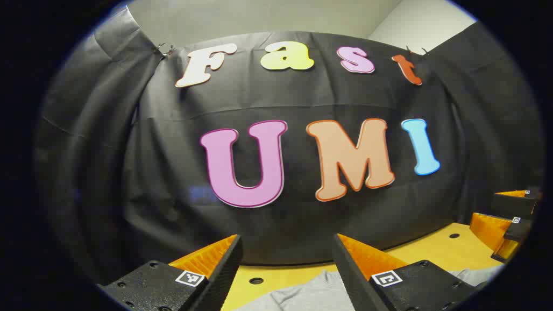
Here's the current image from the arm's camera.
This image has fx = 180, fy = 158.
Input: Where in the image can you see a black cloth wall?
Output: (294, 223)
